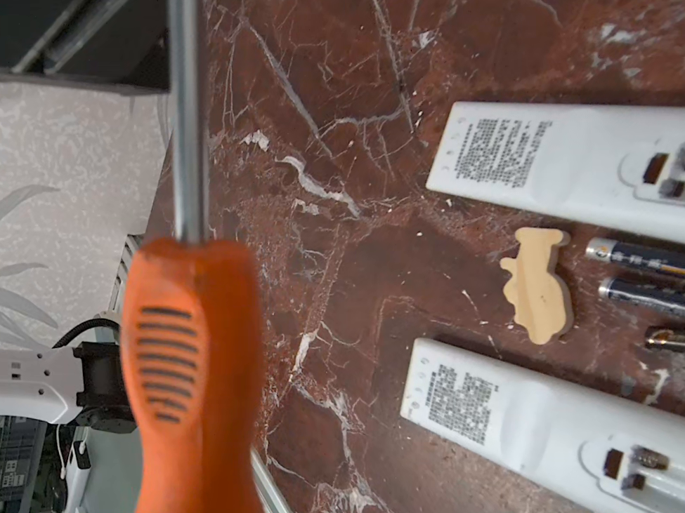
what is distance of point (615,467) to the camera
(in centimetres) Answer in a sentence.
The camera sees point (615,467) at a depth of 24.4 cm.
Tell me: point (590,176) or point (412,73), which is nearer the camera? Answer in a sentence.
In this photo, of point (590,176) and point (412,73), the one closer to the camera is point (590,176).
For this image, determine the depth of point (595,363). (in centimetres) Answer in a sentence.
Seen from the camera, point (595,363) lies at a depth of 27.3 cm.
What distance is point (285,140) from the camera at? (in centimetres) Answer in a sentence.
The camera is separated from point (285,140) by 46.5 cm.
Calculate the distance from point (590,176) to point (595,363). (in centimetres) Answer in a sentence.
Measured in 3D, the distance from point (590,176) to point (595,363) is 8.3 cm.
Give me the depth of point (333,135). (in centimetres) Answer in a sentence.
Point (333,135) appears at a camera distance of 41.9 cm.
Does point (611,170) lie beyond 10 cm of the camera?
yes
